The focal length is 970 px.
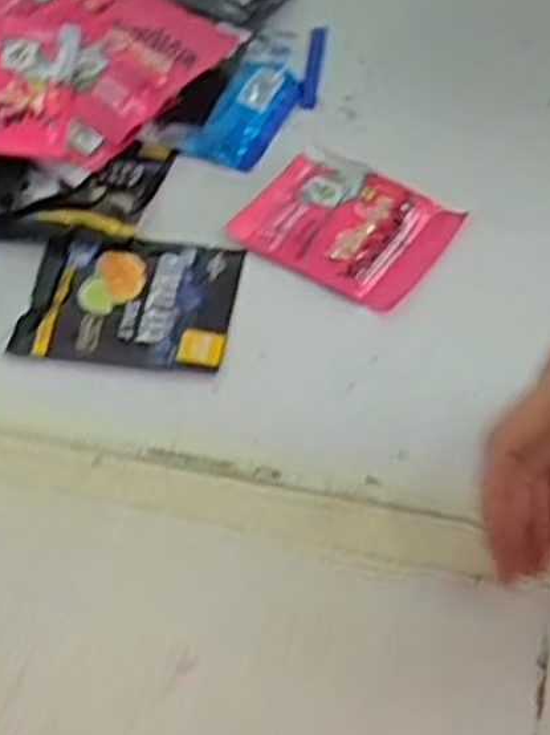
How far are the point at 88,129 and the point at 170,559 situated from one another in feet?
0.882

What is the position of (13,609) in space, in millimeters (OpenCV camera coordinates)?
(-105, 97, 396)

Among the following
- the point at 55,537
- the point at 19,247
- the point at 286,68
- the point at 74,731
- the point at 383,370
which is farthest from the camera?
the point at 286,68

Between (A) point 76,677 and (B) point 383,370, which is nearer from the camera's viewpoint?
(A) point 76,677

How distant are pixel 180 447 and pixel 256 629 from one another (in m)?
0.096

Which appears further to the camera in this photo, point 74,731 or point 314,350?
point 314,350

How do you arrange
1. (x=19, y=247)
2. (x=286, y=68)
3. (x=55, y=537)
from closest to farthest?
1. (x=55, y=537)
2. (x=19, y=247)
3. (x=286, y=68)

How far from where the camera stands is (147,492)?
43.9 centimetres

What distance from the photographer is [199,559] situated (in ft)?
1.367

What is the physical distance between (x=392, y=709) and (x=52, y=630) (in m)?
0.138

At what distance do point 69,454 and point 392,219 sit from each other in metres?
0.220

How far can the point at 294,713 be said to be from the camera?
0.374m

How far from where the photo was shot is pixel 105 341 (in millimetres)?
485

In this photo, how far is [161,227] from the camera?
0.531m

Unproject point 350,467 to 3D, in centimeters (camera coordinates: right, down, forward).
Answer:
(3.4, 4.5, 43.8)

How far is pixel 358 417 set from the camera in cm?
45.2

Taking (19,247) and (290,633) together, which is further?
(19,247)

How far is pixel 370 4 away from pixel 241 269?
0.285 meters

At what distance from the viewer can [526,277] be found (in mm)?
501

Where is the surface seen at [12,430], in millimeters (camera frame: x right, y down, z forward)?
(-123, 29, 458)

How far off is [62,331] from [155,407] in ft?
0.220

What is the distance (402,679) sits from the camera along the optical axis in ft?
1.259

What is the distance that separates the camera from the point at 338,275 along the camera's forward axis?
1.674 ft
